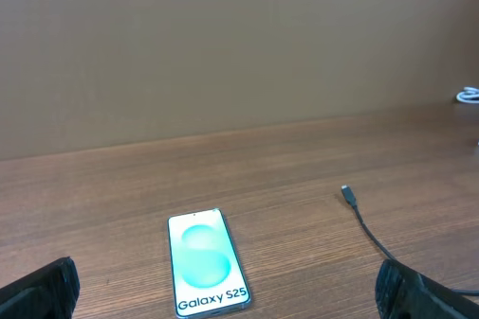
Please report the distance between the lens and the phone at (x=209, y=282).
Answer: ~300 millimeters
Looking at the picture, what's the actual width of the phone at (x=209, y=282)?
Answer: ~69 millimeters
